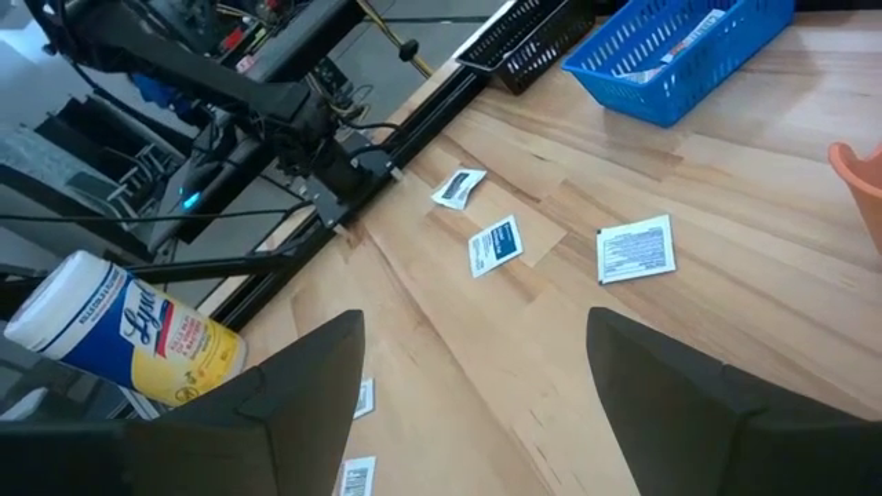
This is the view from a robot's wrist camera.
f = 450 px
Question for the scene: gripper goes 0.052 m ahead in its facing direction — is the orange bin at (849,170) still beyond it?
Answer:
Yes.
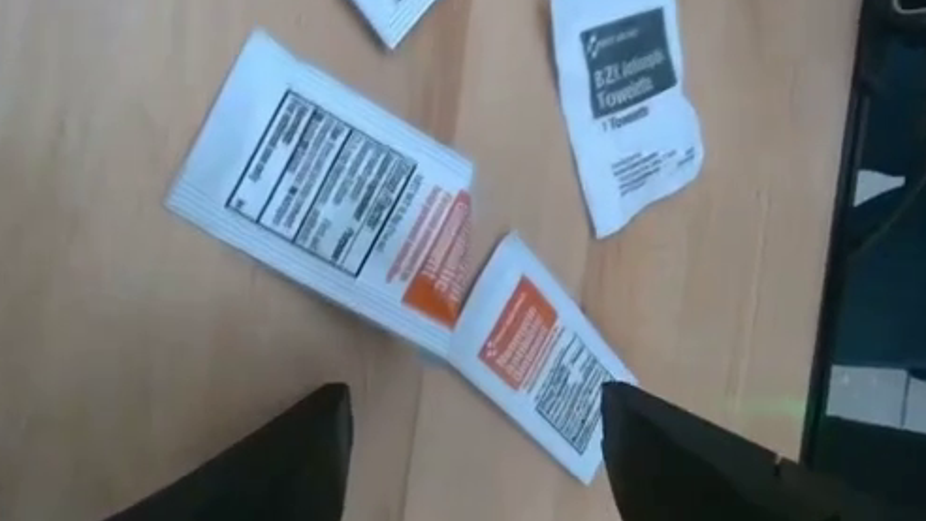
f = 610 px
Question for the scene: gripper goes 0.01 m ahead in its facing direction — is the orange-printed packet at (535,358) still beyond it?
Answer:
Yes.
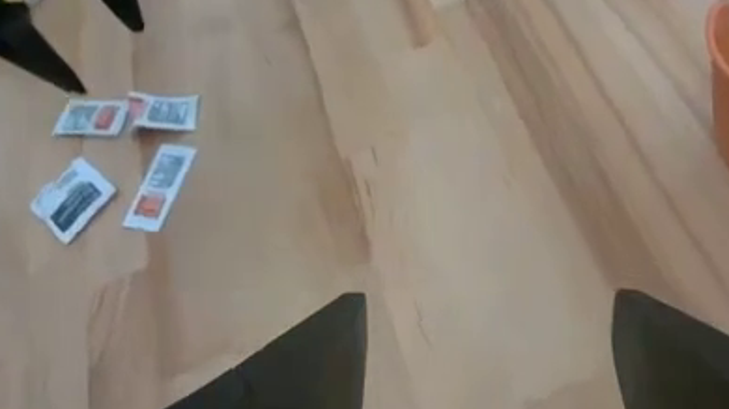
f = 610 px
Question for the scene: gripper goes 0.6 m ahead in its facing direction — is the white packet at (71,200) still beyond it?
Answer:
No.
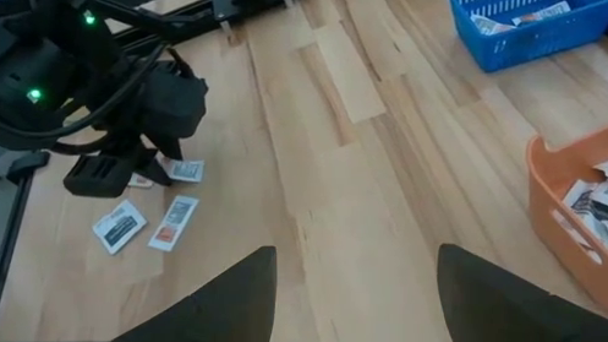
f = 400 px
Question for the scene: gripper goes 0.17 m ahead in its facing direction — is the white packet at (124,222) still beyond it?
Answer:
Yes.
